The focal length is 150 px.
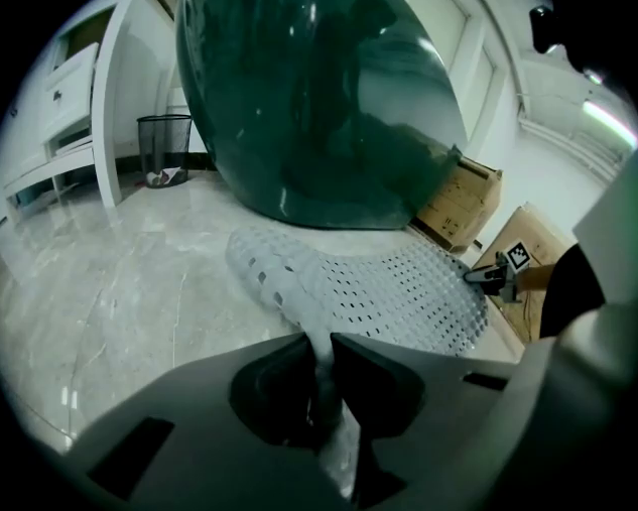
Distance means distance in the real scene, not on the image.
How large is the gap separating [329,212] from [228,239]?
277 millimetres

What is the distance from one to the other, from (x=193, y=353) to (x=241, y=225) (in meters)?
0.313

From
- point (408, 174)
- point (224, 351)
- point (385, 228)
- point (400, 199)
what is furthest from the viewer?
point (385, 228)

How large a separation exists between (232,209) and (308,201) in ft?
0.801

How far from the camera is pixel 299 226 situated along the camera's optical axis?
45.3 centimetres

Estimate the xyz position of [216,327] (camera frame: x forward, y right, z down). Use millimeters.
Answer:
(175, -141, 98)

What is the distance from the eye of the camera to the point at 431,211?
773 mm

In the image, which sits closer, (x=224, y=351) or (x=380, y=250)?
(x=224, y=351)

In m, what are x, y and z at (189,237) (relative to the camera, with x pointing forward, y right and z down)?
(0.284, -0.292, -0.041)

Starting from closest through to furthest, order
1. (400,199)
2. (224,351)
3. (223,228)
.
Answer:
(224,351)
(223,228)
(400,199)

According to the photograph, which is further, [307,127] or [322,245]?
[322,245]

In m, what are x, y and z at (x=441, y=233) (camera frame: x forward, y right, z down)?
(0.737, 0.713, -0.129)

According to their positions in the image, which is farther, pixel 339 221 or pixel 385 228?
pixel 385 228

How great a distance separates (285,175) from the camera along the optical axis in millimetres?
323

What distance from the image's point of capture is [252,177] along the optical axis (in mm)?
335

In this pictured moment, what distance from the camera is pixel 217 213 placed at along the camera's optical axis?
384 millimetres

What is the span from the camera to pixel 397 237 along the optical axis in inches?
25.68

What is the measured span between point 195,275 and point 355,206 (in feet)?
1.442

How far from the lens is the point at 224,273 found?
24.5cm

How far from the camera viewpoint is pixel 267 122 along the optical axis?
8.89 inches

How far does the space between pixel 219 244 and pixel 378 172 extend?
17.10 inches

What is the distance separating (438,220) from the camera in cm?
74.5

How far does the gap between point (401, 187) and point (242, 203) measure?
1.719 ft
